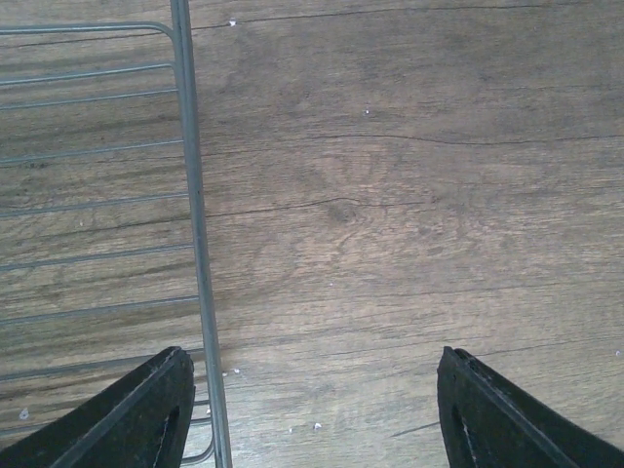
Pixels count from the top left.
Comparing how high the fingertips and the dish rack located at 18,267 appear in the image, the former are lower.
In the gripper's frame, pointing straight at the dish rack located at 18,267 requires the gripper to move down.
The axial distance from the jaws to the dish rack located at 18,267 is 12.5 cm.
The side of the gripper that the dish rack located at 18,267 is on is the left.
